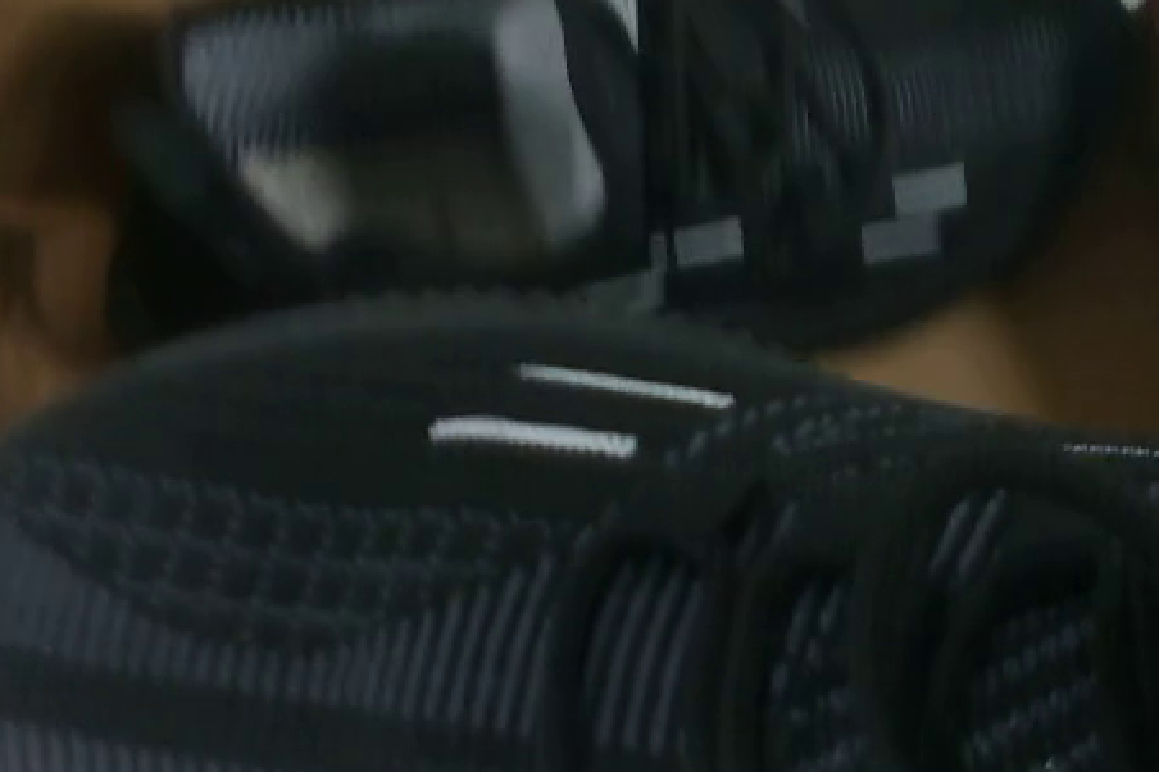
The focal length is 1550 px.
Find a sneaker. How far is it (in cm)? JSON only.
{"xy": [634, 114], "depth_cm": 32.8}
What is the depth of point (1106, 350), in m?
0.426
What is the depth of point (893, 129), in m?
0.366
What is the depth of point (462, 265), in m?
0.329
